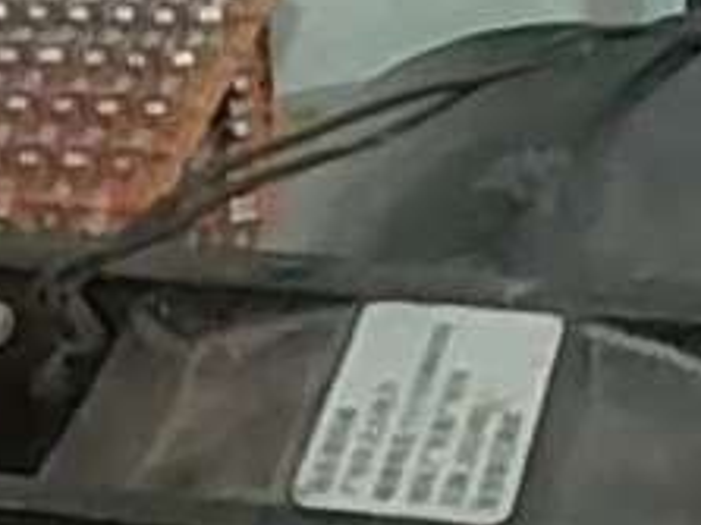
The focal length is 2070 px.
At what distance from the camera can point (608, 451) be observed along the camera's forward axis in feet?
0.635

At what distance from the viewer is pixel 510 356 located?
0.197 m

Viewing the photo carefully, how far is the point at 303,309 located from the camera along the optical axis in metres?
0.212

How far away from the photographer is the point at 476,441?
0.190 meters

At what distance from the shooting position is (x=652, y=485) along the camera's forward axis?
19.2 cm

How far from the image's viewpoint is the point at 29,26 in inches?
18.76

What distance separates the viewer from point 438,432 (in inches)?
7.55
